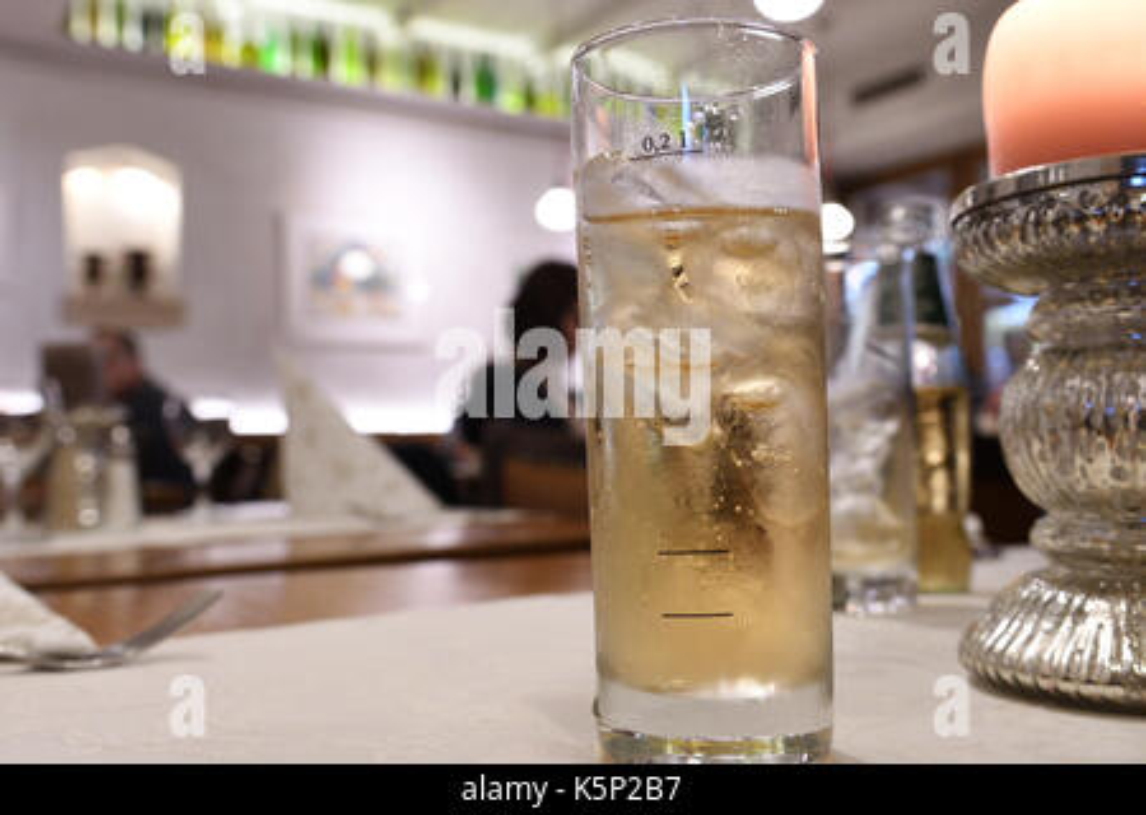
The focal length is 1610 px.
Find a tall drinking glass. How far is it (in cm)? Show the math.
Pixel: (752, 368)
Endpoints: (691, 21), (721, 760)
Size in the image = sqrt((721 - 691)**2 + (760 - 21)**2) = 740 px
True size ~ 18.3 cm
Depth = focal length * true size / size in the image = 1610 * 18.3 / 740 = 39.8 cm
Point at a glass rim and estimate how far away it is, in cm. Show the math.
Pixel: (688, 24)
Endpoints: (571, 57), (816, 52)
Size in the image = sqrt((816 - 571)**2 + (57 - 52)**2) = 245 px
True size ~ 6.1 cm
Depth = focal length * true size / size in the image = 1610 * 6.1 / 245 = 40.1 cm
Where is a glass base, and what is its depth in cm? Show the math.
Pixel: (716, 724)
Endpoints: (597, 724), (831, 729)
Size in the image = sqrt((831 - 597)**2 + (729 - 724)**2) = 234 px
True size ~ 5.6 cm
Depth = focal length * true size / size in the image = 1610 * 5.6 / 234 = 38.5 cm
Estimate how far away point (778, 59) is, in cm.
40.1
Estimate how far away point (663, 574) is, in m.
0.40
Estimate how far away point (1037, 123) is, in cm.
45.3
